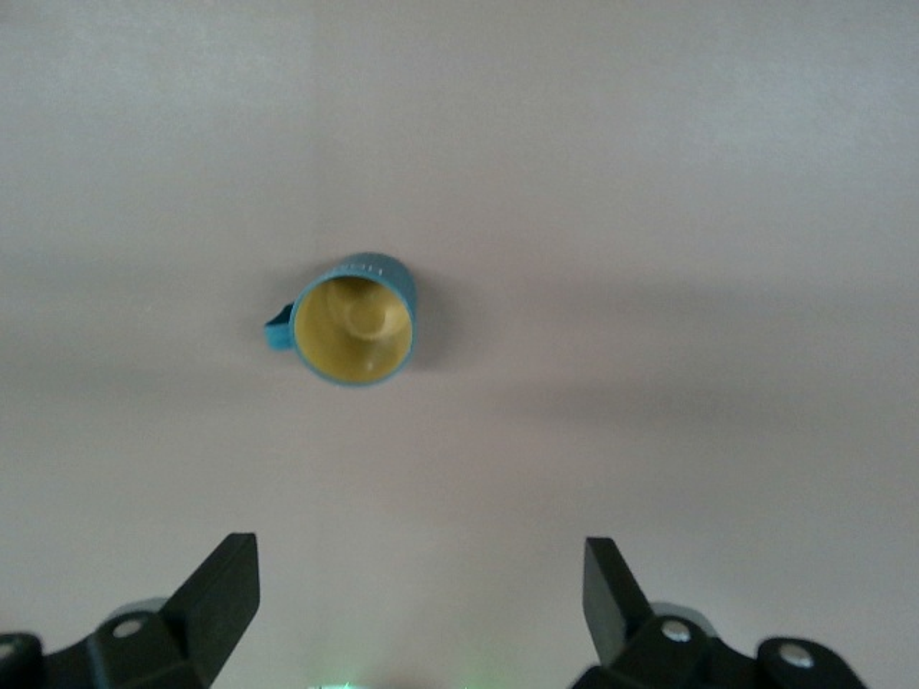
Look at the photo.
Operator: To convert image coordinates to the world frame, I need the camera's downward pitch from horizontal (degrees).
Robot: about 72 deg
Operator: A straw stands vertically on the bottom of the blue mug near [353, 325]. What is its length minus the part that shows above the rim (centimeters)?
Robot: about 9.2 centimeters
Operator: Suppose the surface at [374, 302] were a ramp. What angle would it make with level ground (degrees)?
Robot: about 1 deg
